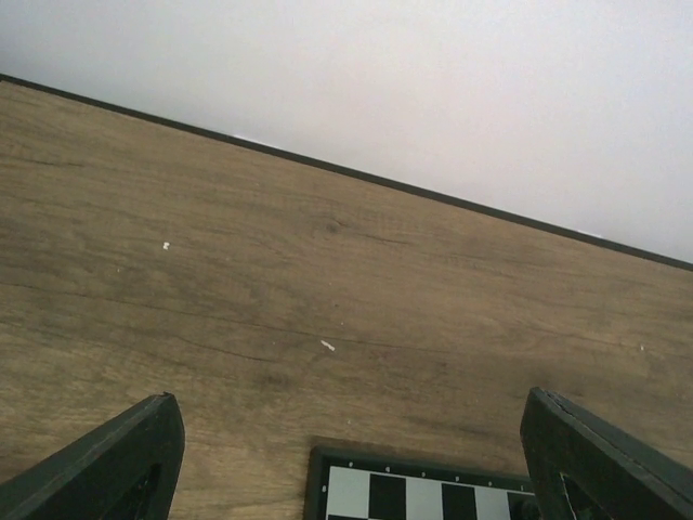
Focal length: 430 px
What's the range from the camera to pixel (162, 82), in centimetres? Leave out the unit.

48.8

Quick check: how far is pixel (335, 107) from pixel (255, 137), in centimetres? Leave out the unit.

11.3

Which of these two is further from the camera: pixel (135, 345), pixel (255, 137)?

pixel (255, 137)

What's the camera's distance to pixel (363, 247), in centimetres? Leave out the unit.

48.9

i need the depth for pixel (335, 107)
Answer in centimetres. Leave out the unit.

51.0

